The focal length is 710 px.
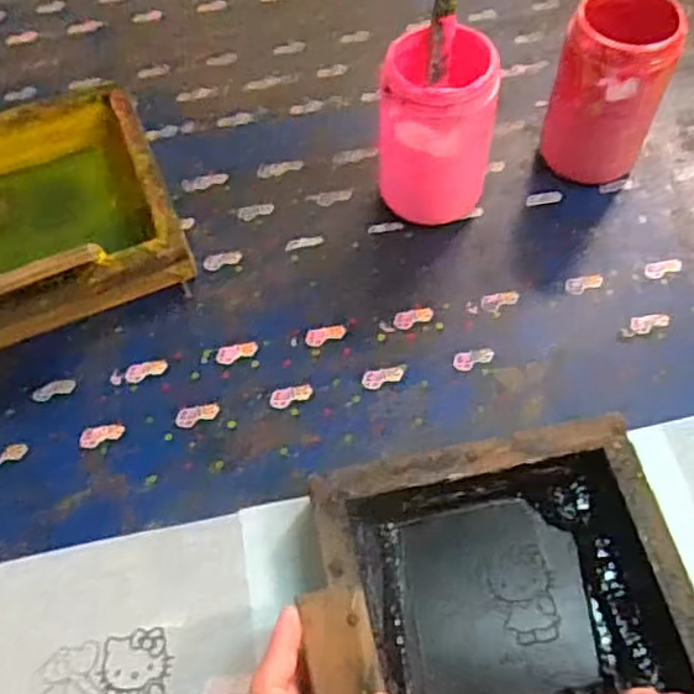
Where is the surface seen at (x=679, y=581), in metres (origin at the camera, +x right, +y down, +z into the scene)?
(0.210, 0.148, 0.449)

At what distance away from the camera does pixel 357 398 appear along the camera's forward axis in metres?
0.574

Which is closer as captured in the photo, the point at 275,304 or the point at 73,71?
the point at 275,304

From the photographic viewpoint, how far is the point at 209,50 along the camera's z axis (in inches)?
32.43

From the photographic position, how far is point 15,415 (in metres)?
0.579

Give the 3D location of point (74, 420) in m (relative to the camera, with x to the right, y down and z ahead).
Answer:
(-0.220, 0.059, 0.576)

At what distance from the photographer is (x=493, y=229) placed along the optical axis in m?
0.661

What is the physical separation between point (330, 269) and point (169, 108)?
0.291 m

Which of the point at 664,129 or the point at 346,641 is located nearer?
the point at 346,641

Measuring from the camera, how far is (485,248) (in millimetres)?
649

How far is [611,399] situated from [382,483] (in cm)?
20.6

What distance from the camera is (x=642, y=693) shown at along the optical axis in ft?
1.218

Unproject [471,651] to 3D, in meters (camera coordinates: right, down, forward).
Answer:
(0.083, 0.204, 0.476)

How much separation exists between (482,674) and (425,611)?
53mm

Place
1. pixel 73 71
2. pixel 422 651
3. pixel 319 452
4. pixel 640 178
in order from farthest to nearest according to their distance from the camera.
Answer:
pixel 73 71
pixel 640 178
pixel 319 452
pixel 422 651

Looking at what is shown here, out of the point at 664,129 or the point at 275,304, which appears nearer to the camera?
the point at 275,304

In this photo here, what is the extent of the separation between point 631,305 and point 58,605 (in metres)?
0.510

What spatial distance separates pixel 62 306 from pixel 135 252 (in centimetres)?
7.7

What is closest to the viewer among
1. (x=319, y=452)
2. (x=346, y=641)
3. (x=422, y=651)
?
(x=346, y=641)

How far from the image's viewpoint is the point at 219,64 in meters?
0.811

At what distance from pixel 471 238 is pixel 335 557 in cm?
32.8

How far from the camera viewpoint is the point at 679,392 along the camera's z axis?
567 millimetres

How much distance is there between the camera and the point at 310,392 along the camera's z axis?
580 mm
